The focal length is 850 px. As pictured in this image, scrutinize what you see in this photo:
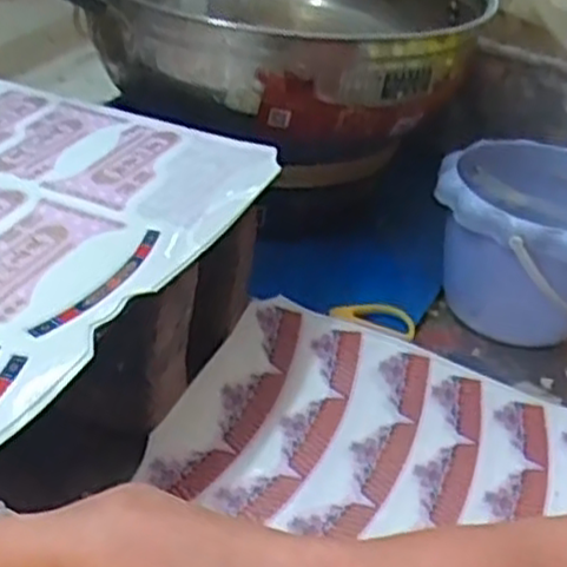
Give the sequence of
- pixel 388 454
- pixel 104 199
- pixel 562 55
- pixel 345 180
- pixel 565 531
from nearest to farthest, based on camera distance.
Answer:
1. pixel 565 531
2. pixel 104 199
3. pixel 388 454
4. pixel 345 180
5. pixel 562 55

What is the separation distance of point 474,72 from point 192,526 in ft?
2.325

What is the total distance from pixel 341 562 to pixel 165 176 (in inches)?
13.02

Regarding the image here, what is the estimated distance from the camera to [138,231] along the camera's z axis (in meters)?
0.465

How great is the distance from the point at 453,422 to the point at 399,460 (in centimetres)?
5.8

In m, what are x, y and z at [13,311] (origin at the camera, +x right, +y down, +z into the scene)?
(-0.127, 0.013, 0.396)

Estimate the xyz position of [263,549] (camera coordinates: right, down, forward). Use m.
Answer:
(-0.005, 0.072, 0.227)

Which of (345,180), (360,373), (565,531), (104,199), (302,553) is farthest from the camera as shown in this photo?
(345,180)

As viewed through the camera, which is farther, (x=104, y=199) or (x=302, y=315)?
(x=302, y=315)

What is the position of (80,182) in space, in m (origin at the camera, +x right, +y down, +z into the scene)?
(-0.120, -0.060, 0.505)

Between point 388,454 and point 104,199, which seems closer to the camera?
point 104,199

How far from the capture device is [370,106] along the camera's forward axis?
0.620 metres

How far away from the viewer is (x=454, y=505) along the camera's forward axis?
0.512 m

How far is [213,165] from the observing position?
53.4 centimetres

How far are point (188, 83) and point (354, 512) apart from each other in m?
0.316

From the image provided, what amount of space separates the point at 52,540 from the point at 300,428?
0.343 m

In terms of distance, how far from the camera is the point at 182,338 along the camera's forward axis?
1.617ft

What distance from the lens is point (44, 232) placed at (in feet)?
1.483

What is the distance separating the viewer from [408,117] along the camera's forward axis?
0.649 meters

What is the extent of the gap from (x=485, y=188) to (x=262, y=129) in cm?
19.5

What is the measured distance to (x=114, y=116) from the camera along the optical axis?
23.03 inches

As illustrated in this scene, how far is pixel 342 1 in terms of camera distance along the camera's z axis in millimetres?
822

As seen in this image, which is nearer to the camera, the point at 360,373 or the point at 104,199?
the point at 104,199
